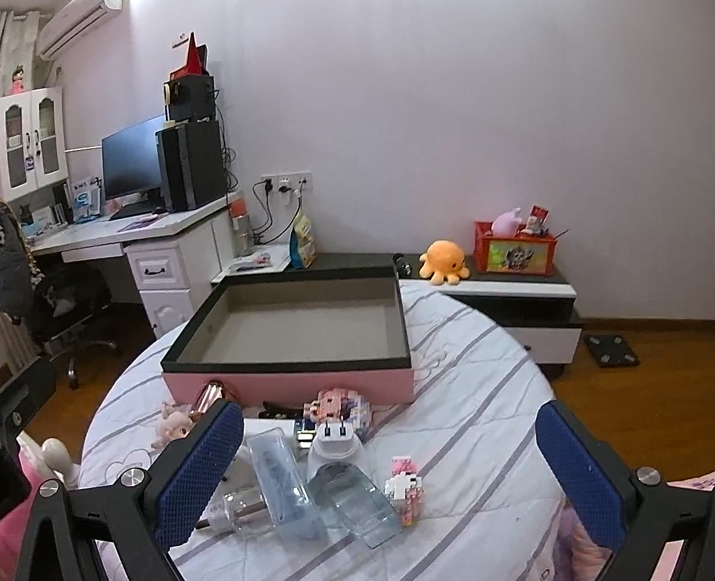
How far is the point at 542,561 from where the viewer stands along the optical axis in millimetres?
174

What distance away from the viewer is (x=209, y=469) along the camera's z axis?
82 millimetres

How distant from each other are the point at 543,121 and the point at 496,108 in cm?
21.8

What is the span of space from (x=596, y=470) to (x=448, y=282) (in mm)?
1260

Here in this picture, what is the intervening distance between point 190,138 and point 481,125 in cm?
121.0

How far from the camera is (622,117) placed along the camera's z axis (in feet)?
3.679

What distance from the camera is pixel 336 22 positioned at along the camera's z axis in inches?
47.09

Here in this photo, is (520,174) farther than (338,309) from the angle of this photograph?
Yes

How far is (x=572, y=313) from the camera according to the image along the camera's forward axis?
1.228 m

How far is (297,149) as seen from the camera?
147.8 centimetres

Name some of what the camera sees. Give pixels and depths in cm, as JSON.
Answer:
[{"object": "striped cloth", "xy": [479, 489], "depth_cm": 24.5}, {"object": "white plug adapter", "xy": [335, 439], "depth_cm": 25.8}, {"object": "low cabinet", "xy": [513, 295], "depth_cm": 119.8}]

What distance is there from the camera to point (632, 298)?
4.822 ft

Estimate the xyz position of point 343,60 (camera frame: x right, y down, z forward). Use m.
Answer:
(-0.079, -0.989, 1.273)

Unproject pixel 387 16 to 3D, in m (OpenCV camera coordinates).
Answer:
(0.095, -1.174, 1.155)

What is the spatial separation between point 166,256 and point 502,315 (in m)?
1.305

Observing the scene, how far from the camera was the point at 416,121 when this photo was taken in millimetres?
1349
